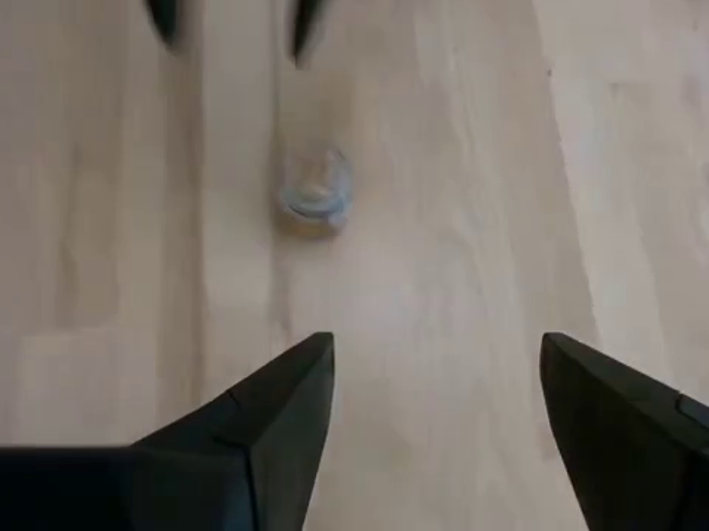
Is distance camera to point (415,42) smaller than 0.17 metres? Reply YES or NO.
NO
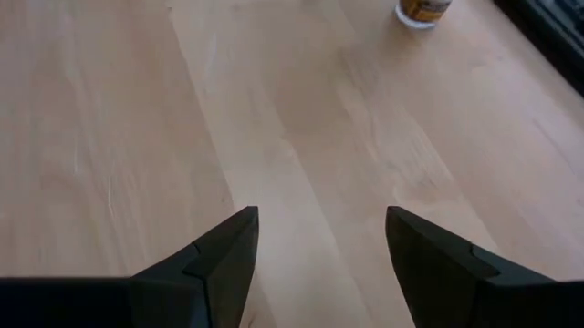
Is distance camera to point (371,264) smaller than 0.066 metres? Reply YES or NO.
NO
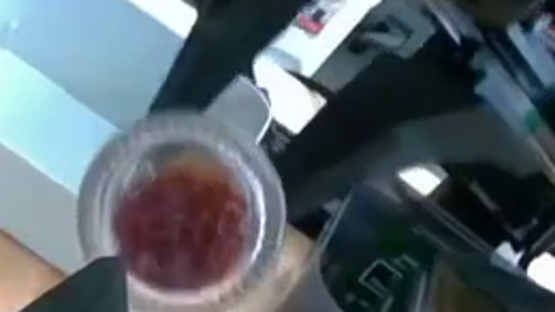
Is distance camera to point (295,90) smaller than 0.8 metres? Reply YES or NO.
YES
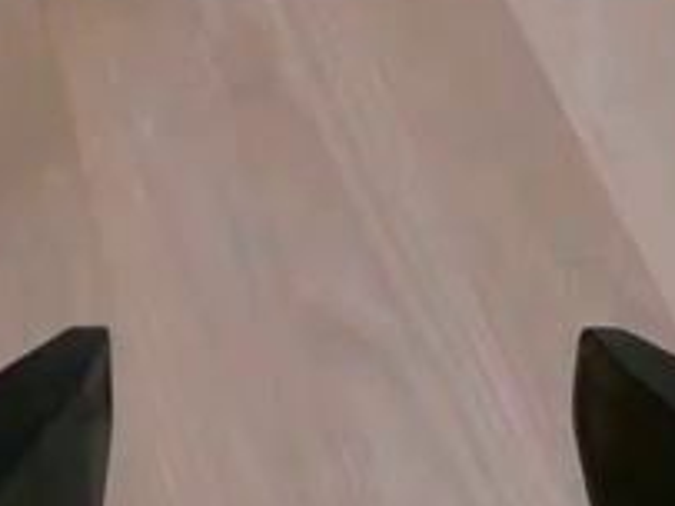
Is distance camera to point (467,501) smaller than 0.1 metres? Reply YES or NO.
NO
